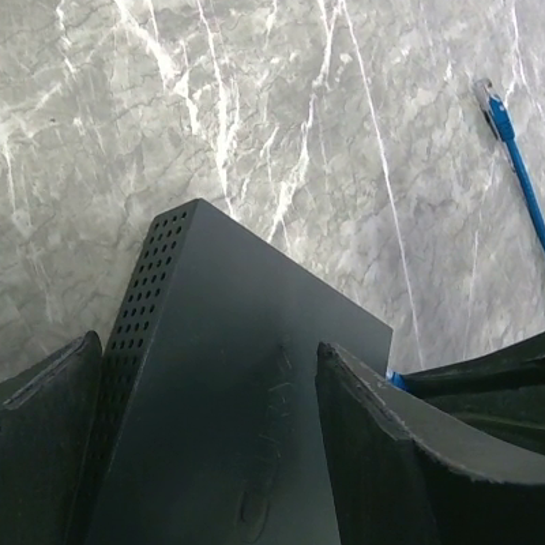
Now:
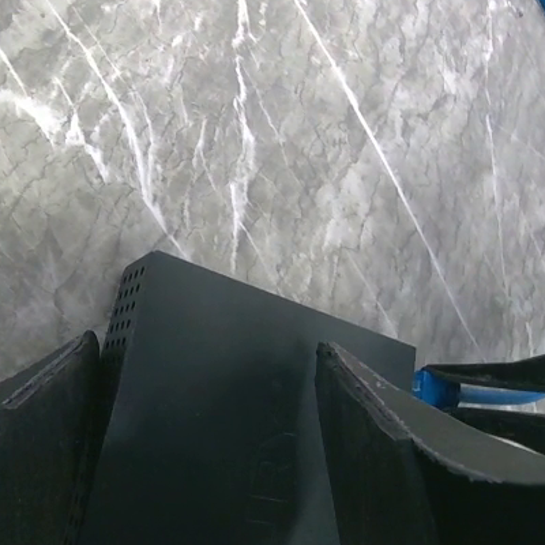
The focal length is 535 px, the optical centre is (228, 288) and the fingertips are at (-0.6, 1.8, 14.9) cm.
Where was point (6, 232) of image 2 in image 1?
[107, 131]
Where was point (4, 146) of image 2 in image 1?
[129, 68]
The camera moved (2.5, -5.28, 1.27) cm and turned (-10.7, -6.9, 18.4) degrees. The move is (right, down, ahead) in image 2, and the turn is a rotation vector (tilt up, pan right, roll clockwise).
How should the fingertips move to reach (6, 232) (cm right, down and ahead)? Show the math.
In image 1: (107, 131)
Lens distortion: small
Corrected for the turn = (107, 131) rotated by (10.7, 6.9, -18.4) degrees = (105, 62)
Disparity in y = 62 - 232 = -170 px
Pixels from centre = 62 - 288 = -226 px
Depth = (focal length * move down - pixels from centre * move ahead) / disparity = (535 * (-5.28) - (-226) * 1.27) / (-170) = (-2824.8 - (-287.02)) / (-170) = -2537.78 / (-170) = 14.9 cm
Right of the camera = (x - centre x) * depth / focal length = (6 - 228) * 14.9 / 535 = -6.2 cm
Down from the camera = (y - centre y) * depth / focal length = (232 - 288) * 14.9 / 535 = -1.6 cm
Offset = (right, down, depth) - fingertips = (-6.2, -1.6, 14.9) - (-0.6, 1.8, 14.9) = (-5.6, -3.4, 0.0) cm
Between the fingers? no
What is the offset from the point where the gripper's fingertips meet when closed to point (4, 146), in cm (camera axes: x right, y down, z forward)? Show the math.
In image 1: (129, 68)
Lens distortion: small
Corrected for the turn = (129, 68) rotated by (10.7, 6.9, -18.4) degrees = (102, -14)
Disparity in y = -14 - 146 = -160 px
Pixels from centre = -14 - 288 = -302 px
Depth = (focal length * move down - pixels from centre * move ahead) / disparity = (535 * (-5.28) - (-302) * 1.27) / (-160) = (-2824.8 - (-383.54)) / (-160) = -2441.26 / (-160) = 15.3 cm
Right of the camera = (x - centre x) * depth / focal length = (4 - 228) * 15.3 / 535 = -6.4 cm
Down from the camera = (y - centre y) * depth / focal length = (146 - 288) * 15.3 / 535 = -4.1 cm
Offset = (right, down, depth) - fingertips = (-6.4, -4.1, 15.3) - (-0.6, 1.8, 14.9) = (-5.8, -5.9, 0.4) cm
Between the fingers? no
